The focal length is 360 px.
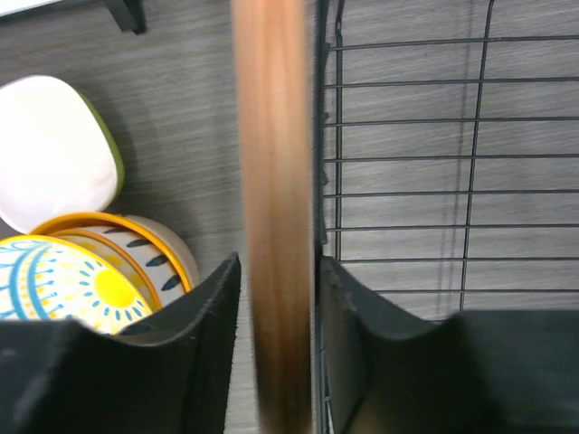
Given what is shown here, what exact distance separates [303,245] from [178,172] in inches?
8.65

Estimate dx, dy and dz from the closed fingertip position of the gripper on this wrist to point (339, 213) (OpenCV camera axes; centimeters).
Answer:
(4.4, -2.2, 14.2)

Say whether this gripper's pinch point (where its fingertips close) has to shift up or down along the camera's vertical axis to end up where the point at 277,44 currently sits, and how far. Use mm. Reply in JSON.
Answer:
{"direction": "up", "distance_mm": 61}

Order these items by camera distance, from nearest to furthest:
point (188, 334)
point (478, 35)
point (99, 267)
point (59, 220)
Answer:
point (188, 334)
point (59, 220)
point (99, 267)
point (478, 35)

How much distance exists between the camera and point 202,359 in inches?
2.90

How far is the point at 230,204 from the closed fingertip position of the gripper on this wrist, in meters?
0.155

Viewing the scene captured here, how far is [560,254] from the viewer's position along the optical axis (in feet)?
0.953

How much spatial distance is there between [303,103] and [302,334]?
0.064m

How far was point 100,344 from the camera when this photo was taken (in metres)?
0.039

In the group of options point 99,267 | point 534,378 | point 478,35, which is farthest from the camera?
point 478,35

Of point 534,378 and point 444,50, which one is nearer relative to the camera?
point 534,378

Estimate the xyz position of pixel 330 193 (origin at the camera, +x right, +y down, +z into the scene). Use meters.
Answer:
(0.033, -0.021, 0.289)

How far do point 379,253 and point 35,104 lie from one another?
0.922 feet

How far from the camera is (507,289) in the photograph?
0.298m

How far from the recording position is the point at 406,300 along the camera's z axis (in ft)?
1.004

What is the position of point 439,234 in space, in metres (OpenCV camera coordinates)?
(0.123, 0.013, 0.292)

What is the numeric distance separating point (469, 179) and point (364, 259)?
0.105 m

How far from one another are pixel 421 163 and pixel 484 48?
0.308ft

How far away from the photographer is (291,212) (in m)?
0.093

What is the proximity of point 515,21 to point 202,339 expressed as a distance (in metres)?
0.308

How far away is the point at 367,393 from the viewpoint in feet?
0.214

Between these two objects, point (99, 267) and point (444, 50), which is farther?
point (444, 50)

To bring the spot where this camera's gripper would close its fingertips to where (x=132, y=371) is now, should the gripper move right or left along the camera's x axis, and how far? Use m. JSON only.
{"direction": "left", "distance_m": 0.018}

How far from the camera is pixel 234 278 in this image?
0.125 m

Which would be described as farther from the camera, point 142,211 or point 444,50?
point 142,211

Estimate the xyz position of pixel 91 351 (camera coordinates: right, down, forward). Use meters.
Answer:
(-0.021, 0.014, 0.038)

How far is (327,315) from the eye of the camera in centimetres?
11.4
